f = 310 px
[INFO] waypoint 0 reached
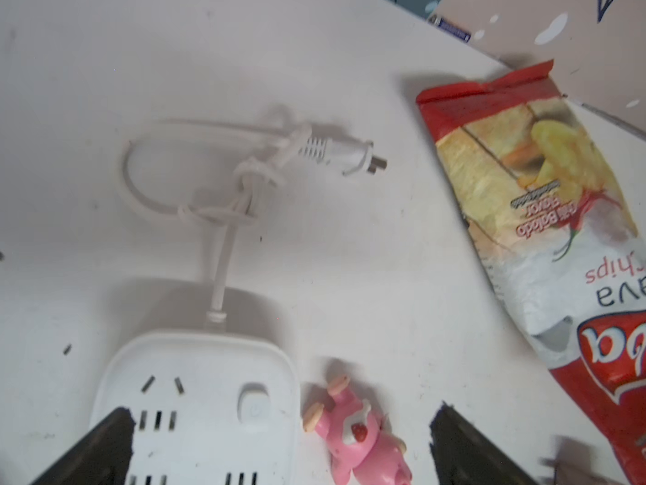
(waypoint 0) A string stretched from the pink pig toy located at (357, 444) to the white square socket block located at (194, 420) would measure 0.090 m.
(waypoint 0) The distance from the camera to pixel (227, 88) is 0.200 m.
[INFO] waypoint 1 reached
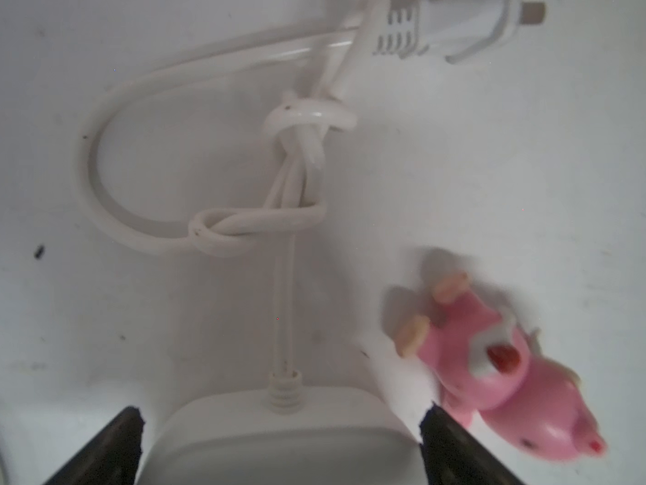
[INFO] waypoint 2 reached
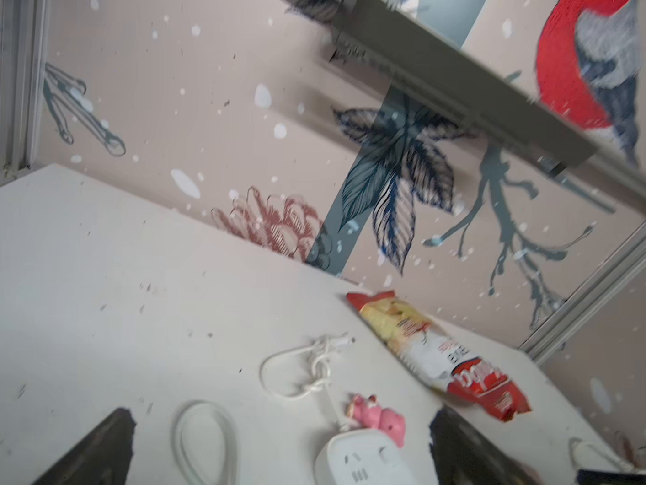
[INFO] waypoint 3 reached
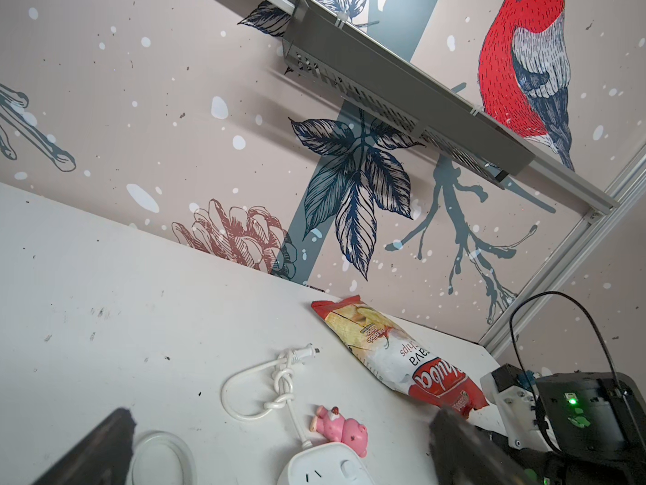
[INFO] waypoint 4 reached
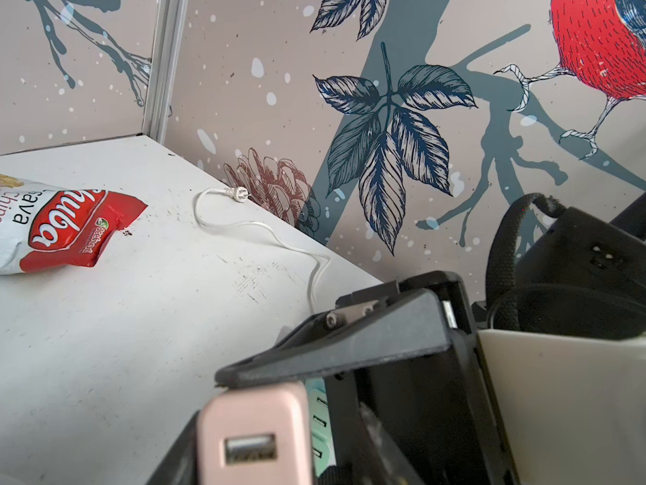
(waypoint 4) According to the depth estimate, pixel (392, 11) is 0.530 m from the camera.
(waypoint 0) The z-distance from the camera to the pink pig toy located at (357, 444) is 0.174 m.
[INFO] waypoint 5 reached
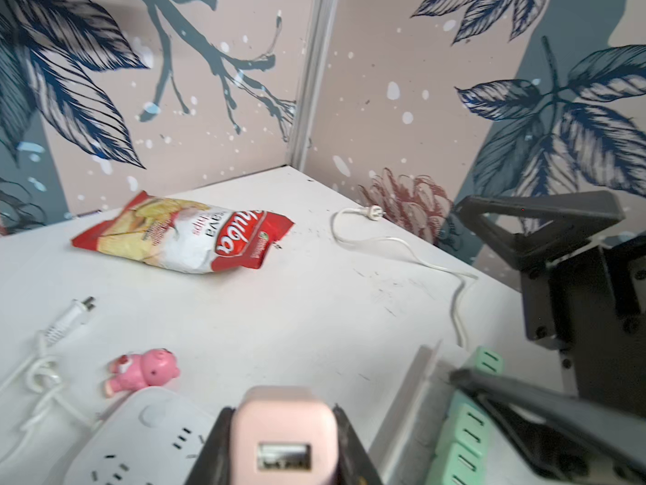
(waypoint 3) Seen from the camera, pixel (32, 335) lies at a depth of 0.274 m.
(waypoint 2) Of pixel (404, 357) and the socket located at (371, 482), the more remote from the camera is pixel (404, 357).
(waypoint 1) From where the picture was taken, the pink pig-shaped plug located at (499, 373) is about 0.108 m away.
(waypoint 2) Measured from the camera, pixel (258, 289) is 0.483 m away.
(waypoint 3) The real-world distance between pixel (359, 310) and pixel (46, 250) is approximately 0.503 m.
